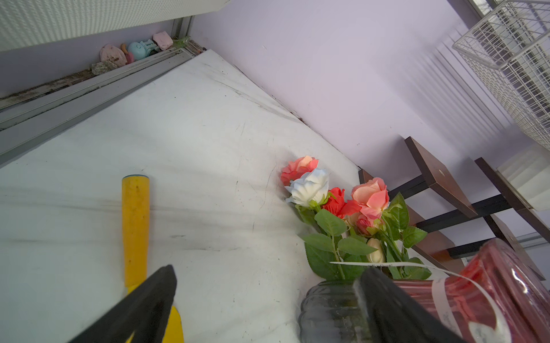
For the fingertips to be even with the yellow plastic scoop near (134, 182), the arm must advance 4 in.
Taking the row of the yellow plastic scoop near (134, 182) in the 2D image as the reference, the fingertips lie below it.
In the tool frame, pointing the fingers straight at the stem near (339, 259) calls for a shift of 4 in right and 6 in down.
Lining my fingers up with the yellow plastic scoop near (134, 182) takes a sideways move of 6 in left.
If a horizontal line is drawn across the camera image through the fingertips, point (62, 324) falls below it.
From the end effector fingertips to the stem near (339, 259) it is 9 in.
